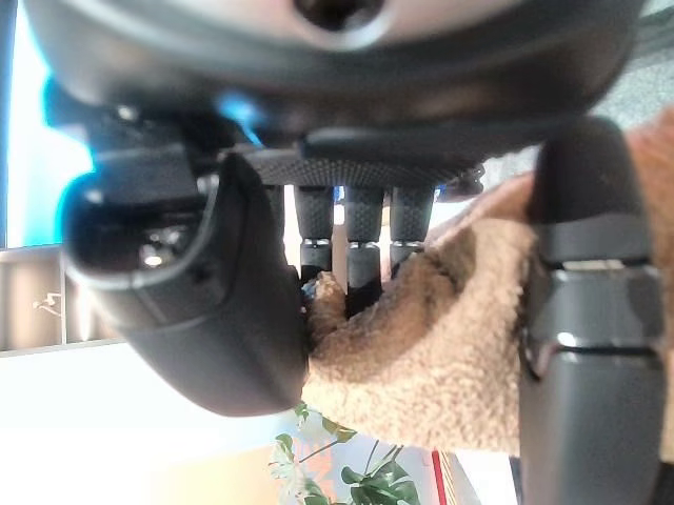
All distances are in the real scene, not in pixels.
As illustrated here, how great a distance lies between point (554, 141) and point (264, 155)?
61 millimetres

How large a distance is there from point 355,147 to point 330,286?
0.215 ft

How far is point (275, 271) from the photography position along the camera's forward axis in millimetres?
77

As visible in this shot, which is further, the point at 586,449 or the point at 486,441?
the point at 486,441

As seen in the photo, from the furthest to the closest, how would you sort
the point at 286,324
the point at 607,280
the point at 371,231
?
the point at 371,231, the point at 286,324, the point at 607,280

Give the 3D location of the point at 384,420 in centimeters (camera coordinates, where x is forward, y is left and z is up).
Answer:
(9.3, -1.5, -4.7)

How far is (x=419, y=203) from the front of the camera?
4.53 inches

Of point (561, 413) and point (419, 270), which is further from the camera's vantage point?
point (419, 270)

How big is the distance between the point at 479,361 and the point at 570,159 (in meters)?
0.052

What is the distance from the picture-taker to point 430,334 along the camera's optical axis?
0.089 metres

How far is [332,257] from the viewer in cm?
14.4

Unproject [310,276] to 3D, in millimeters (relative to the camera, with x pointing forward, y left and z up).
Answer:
(134, 11, -6)

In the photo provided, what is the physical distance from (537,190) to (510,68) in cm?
4.1

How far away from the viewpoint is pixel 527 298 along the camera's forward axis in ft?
0.249

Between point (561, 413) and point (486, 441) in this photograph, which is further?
point (486, 441)

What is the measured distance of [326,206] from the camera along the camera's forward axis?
133 mm

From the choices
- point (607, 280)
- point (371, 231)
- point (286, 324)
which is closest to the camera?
point (607, 280)

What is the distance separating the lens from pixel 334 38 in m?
0.044

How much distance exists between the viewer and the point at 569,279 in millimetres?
63

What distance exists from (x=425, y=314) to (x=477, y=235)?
26 millimetres

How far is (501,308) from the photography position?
8.1cm

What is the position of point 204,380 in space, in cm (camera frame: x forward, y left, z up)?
(7.9, 3.3, -3.0)

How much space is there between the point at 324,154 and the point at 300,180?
29 mm
